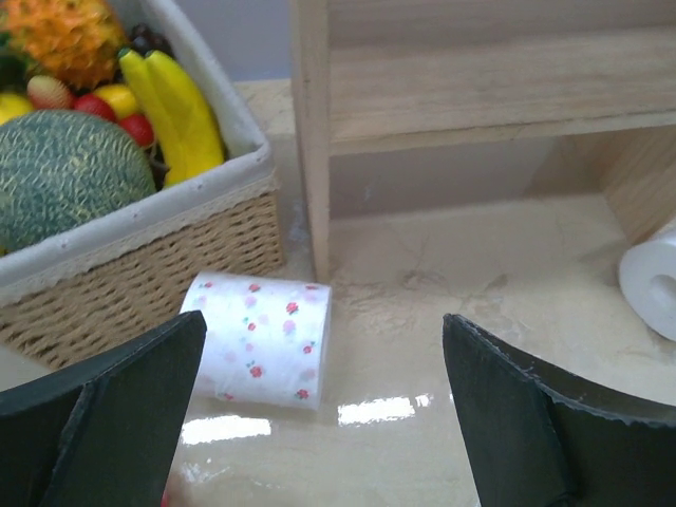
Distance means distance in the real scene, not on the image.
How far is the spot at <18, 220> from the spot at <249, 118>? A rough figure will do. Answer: 17 cm
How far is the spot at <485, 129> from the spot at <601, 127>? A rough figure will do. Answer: 9 cm
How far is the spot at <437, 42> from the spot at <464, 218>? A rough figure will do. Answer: 23 cm
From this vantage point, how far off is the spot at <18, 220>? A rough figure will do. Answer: 27 cm
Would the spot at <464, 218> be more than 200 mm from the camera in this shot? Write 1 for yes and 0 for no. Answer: 1
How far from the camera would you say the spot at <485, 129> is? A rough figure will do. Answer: 28 cm
